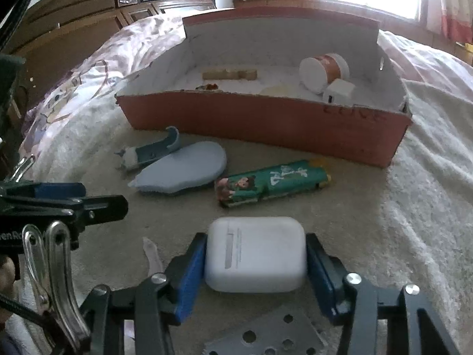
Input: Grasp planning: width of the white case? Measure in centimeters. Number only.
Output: 5.1
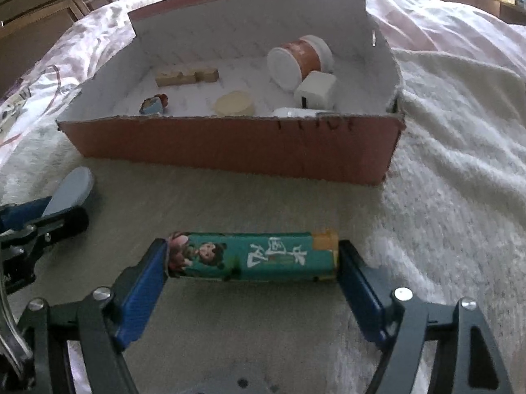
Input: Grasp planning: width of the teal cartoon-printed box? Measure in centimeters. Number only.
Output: 2.1
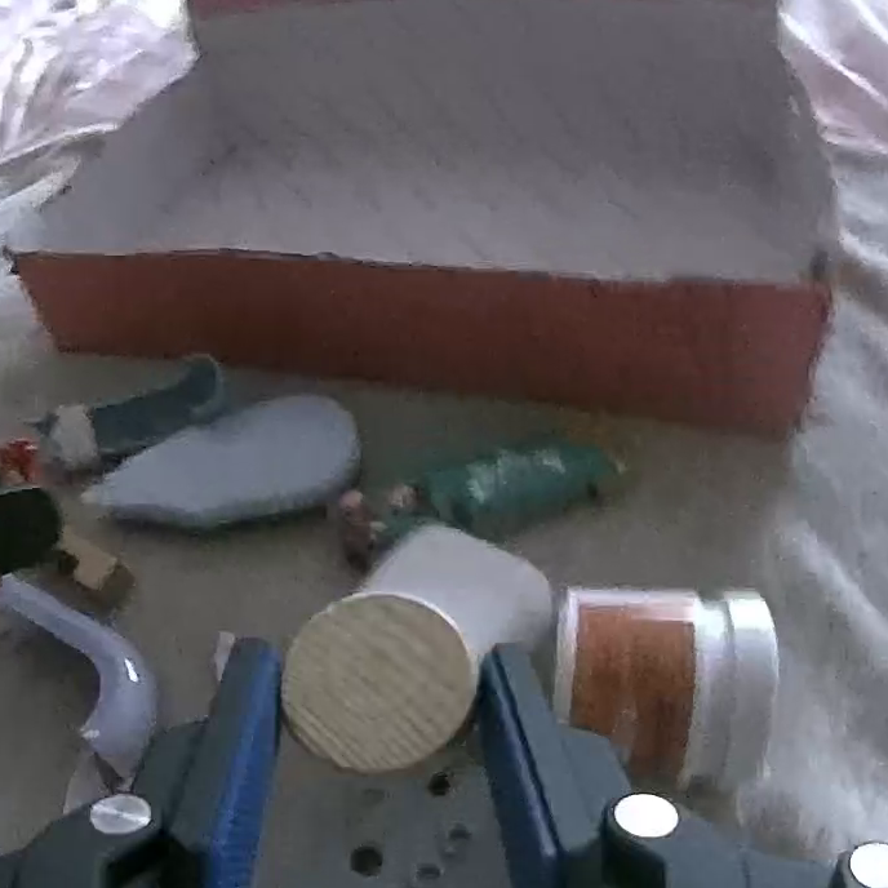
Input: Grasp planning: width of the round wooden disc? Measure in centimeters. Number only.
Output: 2.9
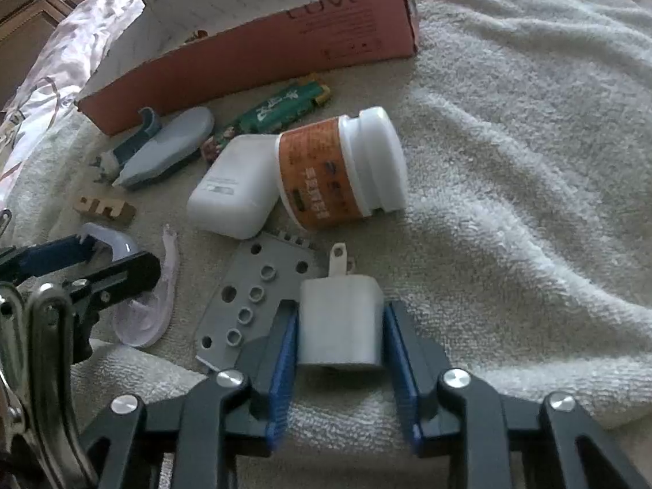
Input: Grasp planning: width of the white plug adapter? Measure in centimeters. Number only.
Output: 2.6
